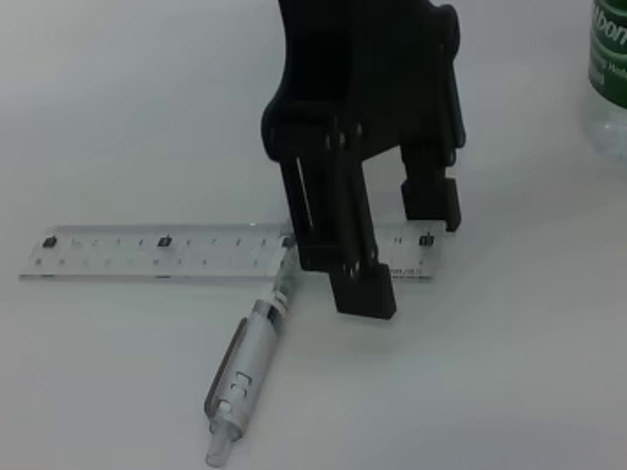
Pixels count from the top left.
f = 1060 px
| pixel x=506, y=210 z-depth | 39.4 cm |
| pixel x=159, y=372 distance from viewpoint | 35.4 cm |
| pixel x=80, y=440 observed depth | 33.7 cm |
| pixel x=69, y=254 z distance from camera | 40.4 cm |
